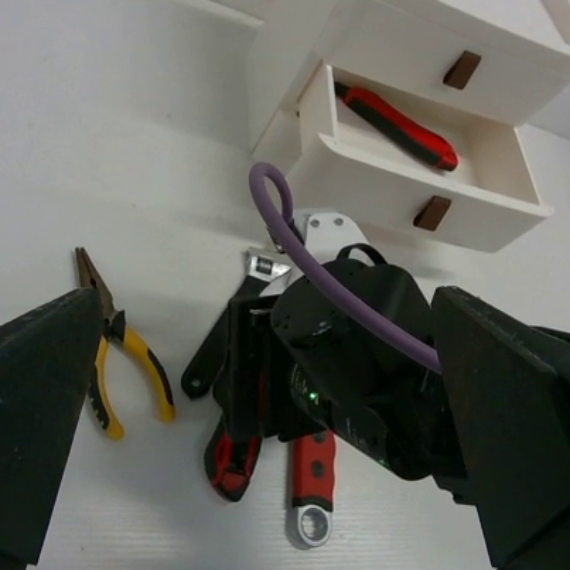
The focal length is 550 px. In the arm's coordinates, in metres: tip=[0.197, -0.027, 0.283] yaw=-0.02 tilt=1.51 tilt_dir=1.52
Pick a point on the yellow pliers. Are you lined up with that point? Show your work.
Yellow pliers: at (118, 333)
Going straight down, the gripper lands at: (99, 496)
Error right in the picture ≈ -0.009 m, ignoring height (the point only appears right of the landing spot because of the viewpoint)
Error up in the picture ≈ 0.116 m
Picture right, in the arm's axes = (cos(yaw), sin(yaw)) = (cos(-0.02), sin(-0.02)) = (1.000, -0.020)
Picture up, in the arm's axes = (-sin(yaw), cos(yaw)) = (0.020, 1.000)
Move = error right × picture right + error up × picture up = -0.009 × (1.000, -0.020) + 0.116 × (0.020, 1.000) = (-0.007, 0.116) m
Target = tip + move = (0.197, -0.027) + (-0.007, 0.116) = (0.190, 0.089) m
Distance to move = √((-0.007)² + 0.116²) = 0.116 m
Lined up (within 0.02 m)? 0.116 ≥ 0.02, so no
